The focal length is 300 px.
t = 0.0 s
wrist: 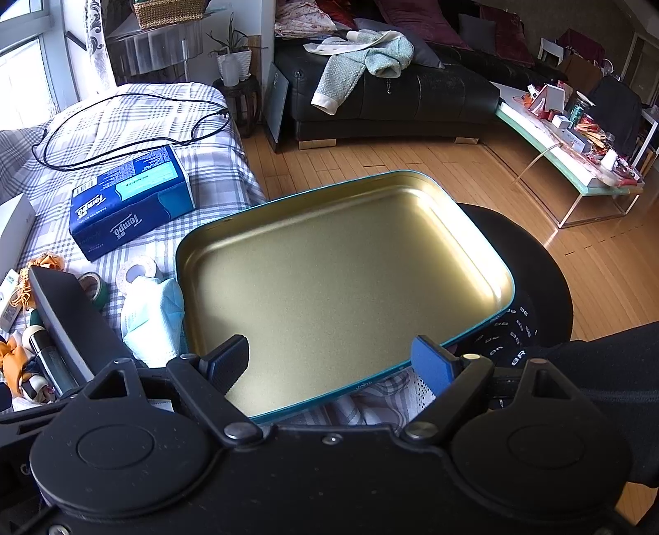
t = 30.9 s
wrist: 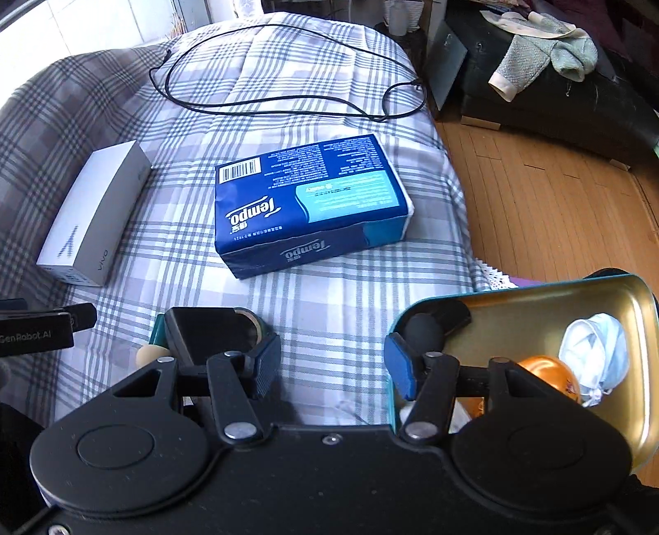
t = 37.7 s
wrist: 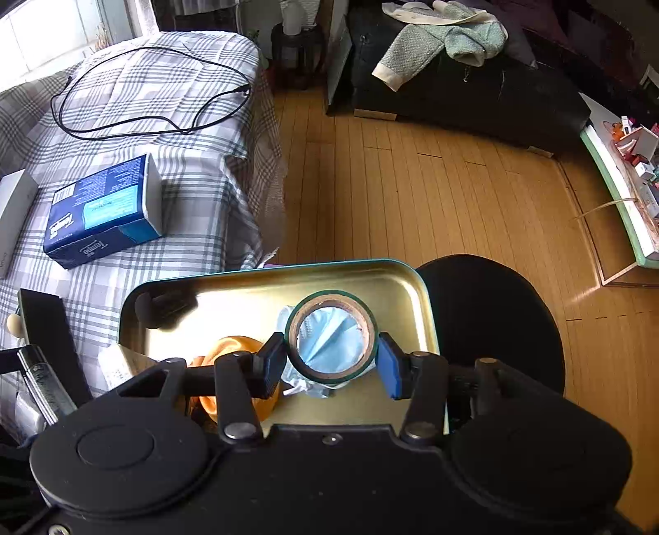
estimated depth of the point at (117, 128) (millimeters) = 394
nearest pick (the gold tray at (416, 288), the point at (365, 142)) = gold tray at (416, 288)
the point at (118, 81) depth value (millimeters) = 423
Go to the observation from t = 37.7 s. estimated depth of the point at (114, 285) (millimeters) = 293
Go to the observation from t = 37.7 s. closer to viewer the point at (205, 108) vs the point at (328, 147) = point at (205, 108)
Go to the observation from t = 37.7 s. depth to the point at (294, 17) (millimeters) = 778
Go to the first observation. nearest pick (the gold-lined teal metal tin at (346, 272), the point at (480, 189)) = gold-lined teal metal tin at (346, 272)
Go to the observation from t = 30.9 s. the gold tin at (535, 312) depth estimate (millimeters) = 236
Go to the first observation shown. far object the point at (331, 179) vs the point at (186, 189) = point at (331, 179)
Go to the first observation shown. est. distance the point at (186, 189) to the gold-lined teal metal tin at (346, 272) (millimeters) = 209
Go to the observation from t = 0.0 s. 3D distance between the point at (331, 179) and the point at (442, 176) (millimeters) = 461
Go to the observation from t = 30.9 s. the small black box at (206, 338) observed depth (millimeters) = 192
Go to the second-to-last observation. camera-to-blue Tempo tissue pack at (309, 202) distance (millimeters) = 236
